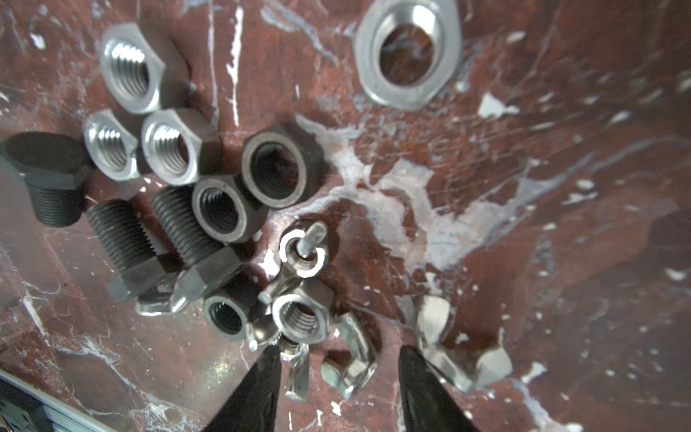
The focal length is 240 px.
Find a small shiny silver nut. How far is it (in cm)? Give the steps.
Location: (159, 69)
Opposite edges: (102, 75), (183, 58)
Size in the image = sqrt((183 - 102)^2 + (75 - 58)^2) = 83 px
Real size: about 2.8 cm
Depth = focal length * real size / size in the image = 240 * 2.8 / 83 = 8.1 cm
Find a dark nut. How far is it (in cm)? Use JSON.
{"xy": [267, 176], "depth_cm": 8.4}
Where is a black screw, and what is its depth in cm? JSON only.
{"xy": [46, 158], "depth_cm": 10.0}
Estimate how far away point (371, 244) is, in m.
0.091
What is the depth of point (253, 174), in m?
0.079
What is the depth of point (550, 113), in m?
0.064
